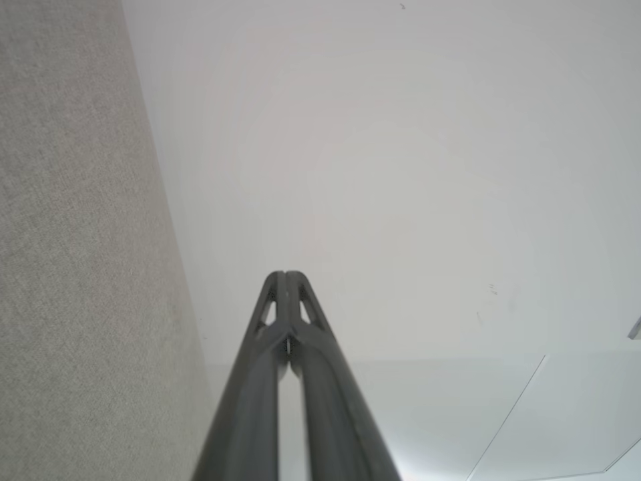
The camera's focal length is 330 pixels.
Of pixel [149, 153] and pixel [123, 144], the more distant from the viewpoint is pixel [149, 153].
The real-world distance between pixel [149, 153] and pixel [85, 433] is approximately 25cm.
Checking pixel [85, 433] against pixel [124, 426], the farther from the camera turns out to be pixel [124, 426].
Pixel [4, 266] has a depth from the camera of 15cm.
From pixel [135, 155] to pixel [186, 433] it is 31cm.
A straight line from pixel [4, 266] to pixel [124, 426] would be 16cm long.
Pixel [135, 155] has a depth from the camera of 28cm.
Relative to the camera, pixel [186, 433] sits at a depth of 37cm.
